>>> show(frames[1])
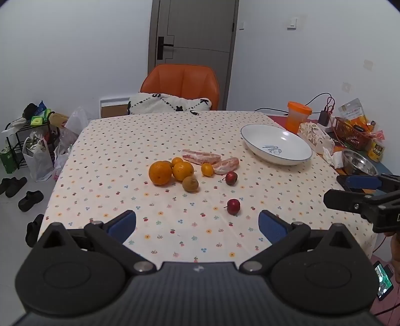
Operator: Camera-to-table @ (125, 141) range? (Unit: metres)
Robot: Approximately 0.463 m
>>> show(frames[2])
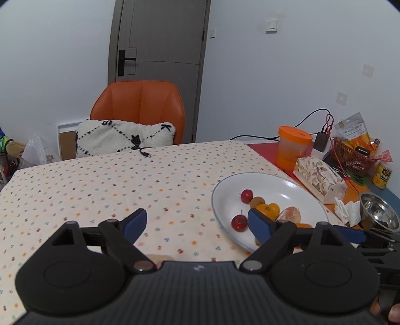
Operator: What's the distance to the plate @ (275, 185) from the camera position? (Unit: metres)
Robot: Approximately 0.350 m
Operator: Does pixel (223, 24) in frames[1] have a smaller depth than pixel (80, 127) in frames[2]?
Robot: No
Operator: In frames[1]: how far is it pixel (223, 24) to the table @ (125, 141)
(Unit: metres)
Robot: Approximately 1.798 m
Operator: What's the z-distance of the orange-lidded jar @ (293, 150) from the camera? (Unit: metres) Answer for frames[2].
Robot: Approximately 0.448 m
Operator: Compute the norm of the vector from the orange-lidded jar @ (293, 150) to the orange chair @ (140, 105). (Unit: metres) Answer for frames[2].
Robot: Approximately 0.737 m
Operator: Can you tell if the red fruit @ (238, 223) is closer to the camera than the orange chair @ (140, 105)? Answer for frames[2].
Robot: Yes
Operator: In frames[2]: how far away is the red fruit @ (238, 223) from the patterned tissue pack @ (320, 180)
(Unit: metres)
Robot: Approximately 0.241 m
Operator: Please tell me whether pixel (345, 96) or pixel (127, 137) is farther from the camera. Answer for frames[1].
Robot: Pixel (345, 96)
